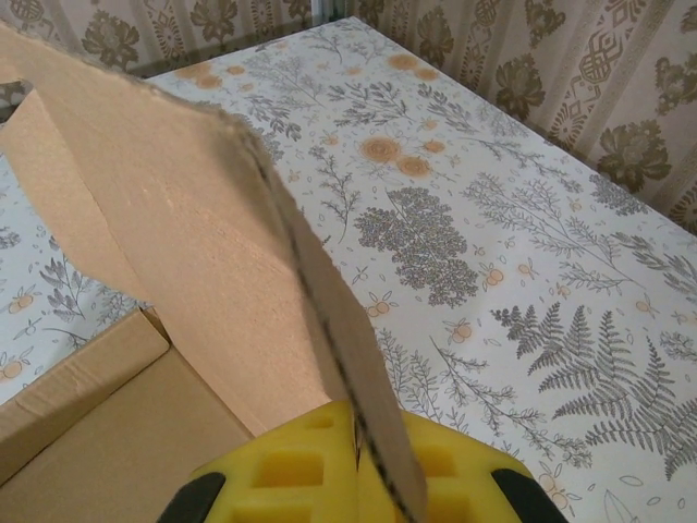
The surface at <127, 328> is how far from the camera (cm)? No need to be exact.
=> 26
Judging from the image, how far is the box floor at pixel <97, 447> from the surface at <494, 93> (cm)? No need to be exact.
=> 51
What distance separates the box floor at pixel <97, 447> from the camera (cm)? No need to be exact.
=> 25
